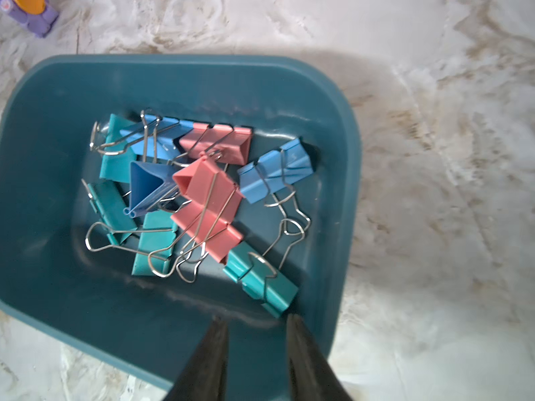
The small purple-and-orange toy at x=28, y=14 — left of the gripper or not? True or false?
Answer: true
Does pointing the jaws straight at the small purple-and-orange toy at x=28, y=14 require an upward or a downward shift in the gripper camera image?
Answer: up
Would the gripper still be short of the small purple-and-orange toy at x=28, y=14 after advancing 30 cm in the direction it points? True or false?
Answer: false
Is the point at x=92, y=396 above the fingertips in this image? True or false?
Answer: false
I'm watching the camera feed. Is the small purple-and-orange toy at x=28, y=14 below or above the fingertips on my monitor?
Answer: above
